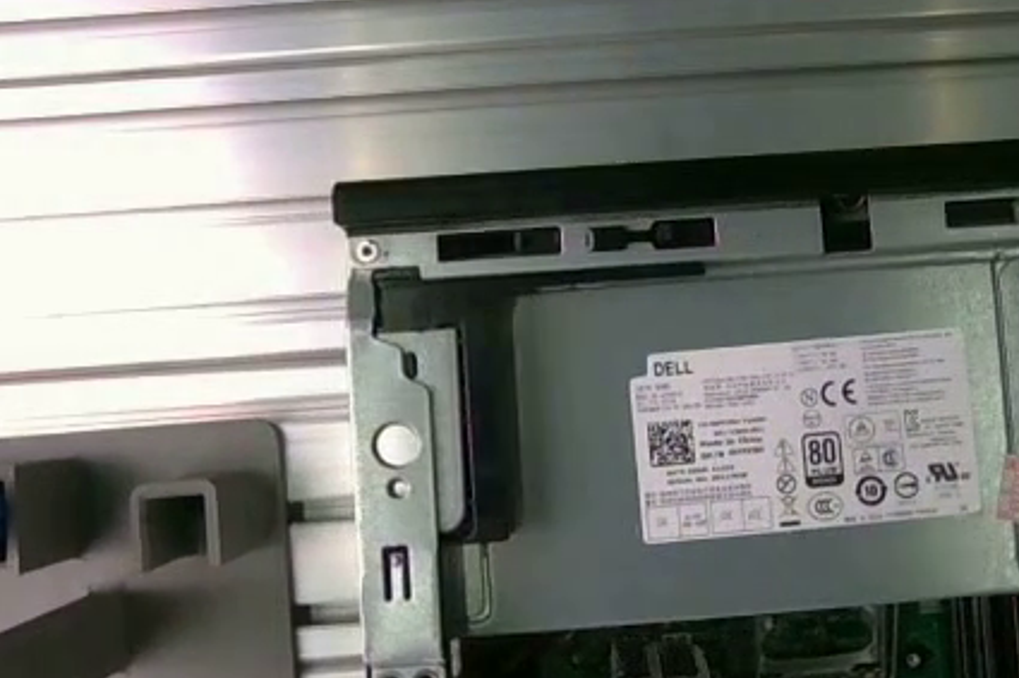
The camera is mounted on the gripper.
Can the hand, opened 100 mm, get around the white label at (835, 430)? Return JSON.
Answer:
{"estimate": true}
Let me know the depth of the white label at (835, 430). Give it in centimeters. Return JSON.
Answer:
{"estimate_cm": 21.5}
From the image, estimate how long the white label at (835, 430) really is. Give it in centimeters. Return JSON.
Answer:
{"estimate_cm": 7.7}
